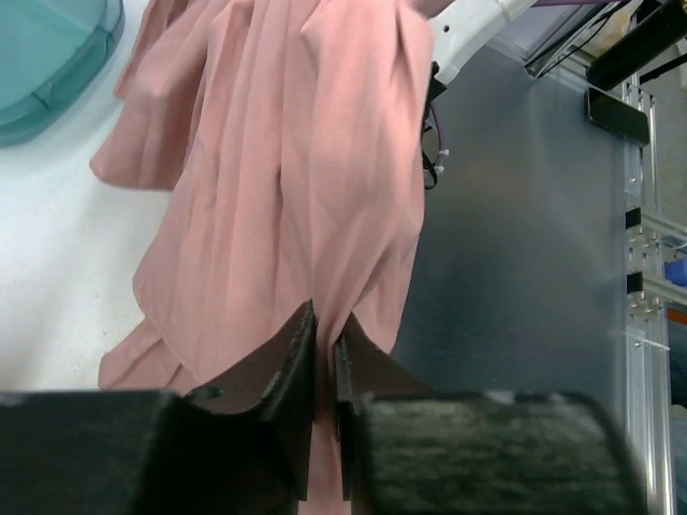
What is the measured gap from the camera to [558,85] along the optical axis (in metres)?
0.756

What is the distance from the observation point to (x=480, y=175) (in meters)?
0.637

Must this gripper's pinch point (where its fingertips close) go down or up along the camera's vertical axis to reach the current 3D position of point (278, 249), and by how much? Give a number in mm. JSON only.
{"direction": "up", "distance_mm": 22}

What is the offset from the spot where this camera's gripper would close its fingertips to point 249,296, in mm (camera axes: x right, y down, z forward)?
(-29, -4, 7)

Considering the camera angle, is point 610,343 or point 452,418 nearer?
point 452,418

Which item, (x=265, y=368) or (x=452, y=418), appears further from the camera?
(x=265, y=368)

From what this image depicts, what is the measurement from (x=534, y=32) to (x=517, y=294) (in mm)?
460

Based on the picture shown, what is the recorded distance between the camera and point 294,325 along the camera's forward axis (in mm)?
117

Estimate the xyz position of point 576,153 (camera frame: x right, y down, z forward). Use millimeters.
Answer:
(405, -186, 720)

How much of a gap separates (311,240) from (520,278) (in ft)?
1.806

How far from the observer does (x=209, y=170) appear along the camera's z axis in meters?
0.184

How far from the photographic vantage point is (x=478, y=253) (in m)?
0.596

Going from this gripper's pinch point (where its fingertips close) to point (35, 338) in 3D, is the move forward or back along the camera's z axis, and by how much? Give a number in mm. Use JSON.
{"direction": "forward", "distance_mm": 254}

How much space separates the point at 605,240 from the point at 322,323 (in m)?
0.712

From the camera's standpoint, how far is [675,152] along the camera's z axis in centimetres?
209.9

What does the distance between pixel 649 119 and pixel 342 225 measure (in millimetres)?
941

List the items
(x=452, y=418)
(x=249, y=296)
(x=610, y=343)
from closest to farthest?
(x=452, y=418), (x=249, y=296), (x=610, y=343)

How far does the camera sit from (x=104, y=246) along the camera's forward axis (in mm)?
445

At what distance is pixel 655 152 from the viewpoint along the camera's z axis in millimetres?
783

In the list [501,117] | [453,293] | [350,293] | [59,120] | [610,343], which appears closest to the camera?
[350,293]

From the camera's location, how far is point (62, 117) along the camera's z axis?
469 millimetres

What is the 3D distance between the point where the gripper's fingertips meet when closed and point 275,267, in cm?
2.6

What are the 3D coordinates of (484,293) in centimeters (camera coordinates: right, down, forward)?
(19.7, 4.3, 58.0)

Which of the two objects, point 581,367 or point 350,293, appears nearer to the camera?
point 350,293

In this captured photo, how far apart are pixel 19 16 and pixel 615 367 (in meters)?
0.904

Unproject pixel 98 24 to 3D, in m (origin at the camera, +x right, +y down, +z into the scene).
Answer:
(-0.247, -0.242, 0.424)

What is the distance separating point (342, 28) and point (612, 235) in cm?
72.8
